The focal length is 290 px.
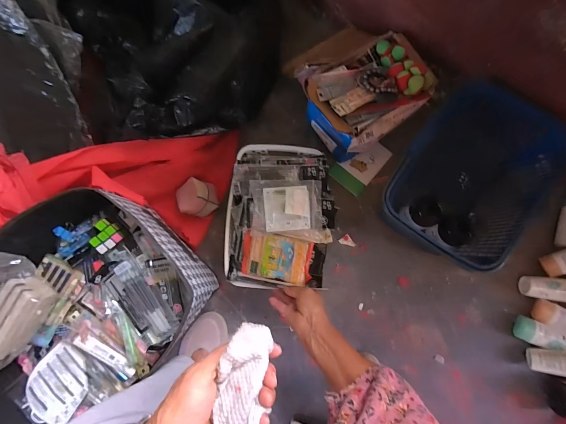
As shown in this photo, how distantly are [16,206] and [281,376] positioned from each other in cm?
65.9

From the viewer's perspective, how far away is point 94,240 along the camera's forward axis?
0.57 m

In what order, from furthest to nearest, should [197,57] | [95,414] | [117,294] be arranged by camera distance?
[117,294], [197,57], [95,414]

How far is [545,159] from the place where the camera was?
566mm

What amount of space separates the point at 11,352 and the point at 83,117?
505mm

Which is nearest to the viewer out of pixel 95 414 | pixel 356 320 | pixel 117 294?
pixel 95 414

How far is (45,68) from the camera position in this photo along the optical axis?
2.143 ft

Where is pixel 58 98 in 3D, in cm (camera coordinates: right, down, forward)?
(-50.6, -25.7, 67.0)

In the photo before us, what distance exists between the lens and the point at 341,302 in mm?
646

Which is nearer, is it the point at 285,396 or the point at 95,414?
the point at 95,414

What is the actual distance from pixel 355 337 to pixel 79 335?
567 millimetres

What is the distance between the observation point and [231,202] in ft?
1.95

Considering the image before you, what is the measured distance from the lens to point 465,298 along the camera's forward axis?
634 mm

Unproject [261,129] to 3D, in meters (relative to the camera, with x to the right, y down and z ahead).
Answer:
(-0.052, -0.207, 0.728)

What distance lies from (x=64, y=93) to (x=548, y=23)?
37.01 inches

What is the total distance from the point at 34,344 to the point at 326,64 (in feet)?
2.70

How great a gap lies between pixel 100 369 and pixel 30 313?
0.17 meters

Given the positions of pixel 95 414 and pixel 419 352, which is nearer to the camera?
pixel 95 414

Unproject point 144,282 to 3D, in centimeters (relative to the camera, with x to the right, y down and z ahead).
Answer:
(-27.0, 13.9, 56.5)

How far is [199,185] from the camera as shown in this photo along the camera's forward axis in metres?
0.65

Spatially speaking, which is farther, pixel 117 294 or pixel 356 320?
pixel 356 320

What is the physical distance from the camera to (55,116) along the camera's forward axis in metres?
0.69

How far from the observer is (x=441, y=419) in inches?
23.26
